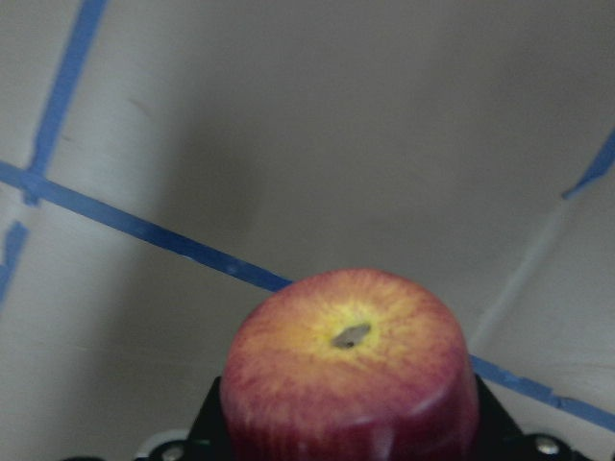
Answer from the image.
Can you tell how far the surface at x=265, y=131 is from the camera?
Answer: Around 215 millimeters.
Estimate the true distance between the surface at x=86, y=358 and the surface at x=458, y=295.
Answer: Around 215 millimeters.
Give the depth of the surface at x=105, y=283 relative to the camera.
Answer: Around 242 millimeters.
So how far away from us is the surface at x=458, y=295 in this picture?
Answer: Around 249 millimeters.
